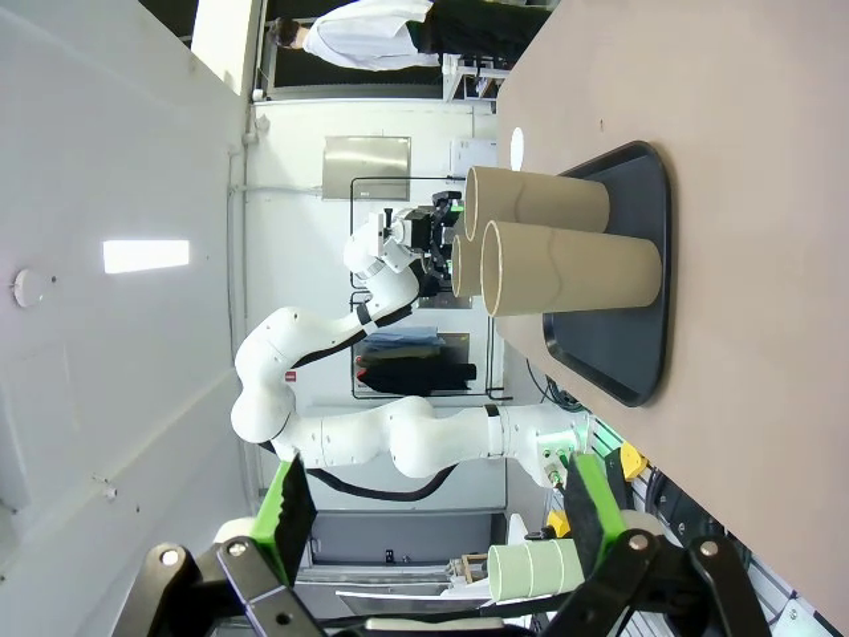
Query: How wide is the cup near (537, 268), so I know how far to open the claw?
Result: Around 2.8 in
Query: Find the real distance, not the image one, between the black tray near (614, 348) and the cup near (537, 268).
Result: Around 7.1 in
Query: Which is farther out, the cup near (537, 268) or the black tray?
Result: The black tray
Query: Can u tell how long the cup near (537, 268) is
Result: Around 6.9 in
